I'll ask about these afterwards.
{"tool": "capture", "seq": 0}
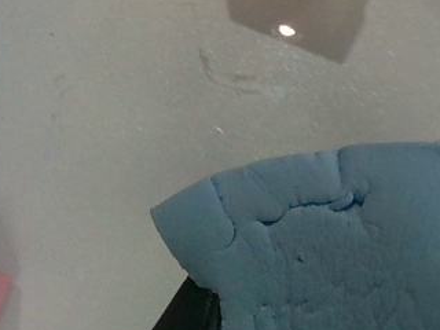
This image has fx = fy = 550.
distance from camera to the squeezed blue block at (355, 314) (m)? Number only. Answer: 0.088
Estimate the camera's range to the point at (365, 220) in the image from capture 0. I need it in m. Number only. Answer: 0.088
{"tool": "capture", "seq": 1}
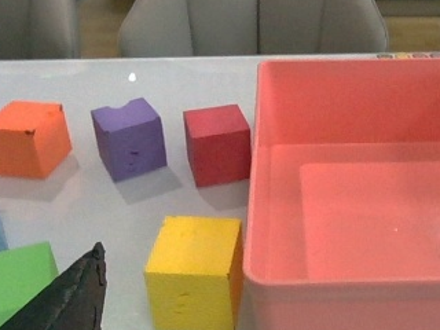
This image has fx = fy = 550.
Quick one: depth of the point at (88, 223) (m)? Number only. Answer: 0.544
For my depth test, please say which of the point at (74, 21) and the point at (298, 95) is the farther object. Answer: point at (74, 21)
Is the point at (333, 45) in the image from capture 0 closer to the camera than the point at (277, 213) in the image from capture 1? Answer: Yes.
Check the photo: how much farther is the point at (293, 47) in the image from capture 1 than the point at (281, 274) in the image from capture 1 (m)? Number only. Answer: 0.595
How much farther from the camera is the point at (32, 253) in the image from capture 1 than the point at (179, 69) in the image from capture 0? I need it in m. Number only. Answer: 0.142
